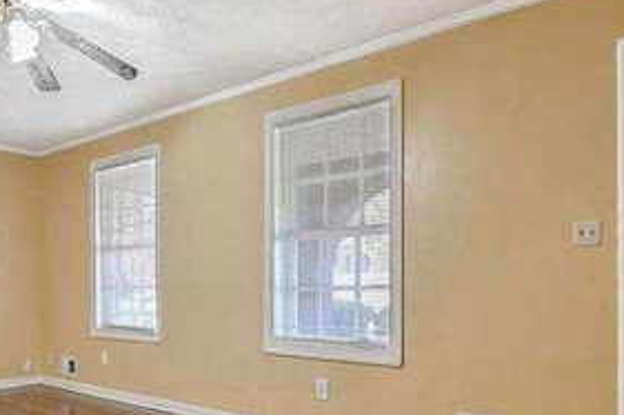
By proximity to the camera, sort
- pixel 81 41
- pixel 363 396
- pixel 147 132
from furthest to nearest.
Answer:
pixel 147 132
pixel 363 396
pixel 81 41

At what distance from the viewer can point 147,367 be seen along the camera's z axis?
5.00 metres

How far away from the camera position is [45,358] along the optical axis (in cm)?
610

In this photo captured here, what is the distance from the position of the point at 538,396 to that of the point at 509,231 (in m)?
0.84

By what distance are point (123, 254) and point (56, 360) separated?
1550mm

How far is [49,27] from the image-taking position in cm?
302

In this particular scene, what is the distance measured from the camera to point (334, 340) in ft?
12.8

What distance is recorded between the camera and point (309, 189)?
4.18 meters

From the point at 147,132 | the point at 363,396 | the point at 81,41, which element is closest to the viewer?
the point at 81,41

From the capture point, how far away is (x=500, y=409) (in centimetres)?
316

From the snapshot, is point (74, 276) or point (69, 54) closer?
point (69, 54)

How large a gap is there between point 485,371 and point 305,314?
1.29 meters

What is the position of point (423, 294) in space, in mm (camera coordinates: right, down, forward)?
(616, 516, 3540)

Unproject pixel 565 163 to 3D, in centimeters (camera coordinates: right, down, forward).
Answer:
(119, -18, 317)

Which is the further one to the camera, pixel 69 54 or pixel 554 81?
pixel 69 54

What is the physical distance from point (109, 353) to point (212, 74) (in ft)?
9.01

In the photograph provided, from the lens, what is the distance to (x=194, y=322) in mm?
4682

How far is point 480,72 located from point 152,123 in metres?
2.86

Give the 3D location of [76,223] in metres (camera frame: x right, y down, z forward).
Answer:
(-2.41, 0.17, 5.97)

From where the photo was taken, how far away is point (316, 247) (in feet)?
13.4

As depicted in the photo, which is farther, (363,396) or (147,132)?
(147,132)

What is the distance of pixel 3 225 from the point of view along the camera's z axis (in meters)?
6.03

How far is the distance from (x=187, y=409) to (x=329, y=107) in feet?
8.32
